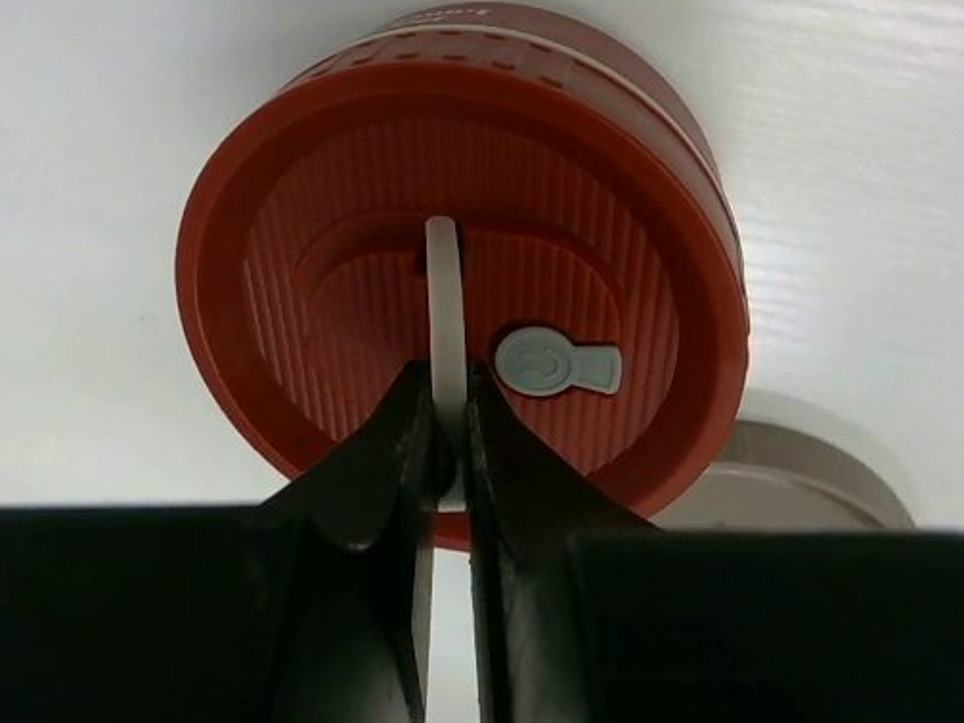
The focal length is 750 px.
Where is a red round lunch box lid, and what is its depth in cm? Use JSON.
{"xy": [503, 119], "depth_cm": 12.2}
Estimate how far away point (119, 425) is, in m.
0.28
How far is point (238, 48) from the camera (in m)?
0.19
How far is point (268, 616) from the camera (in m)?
0.03
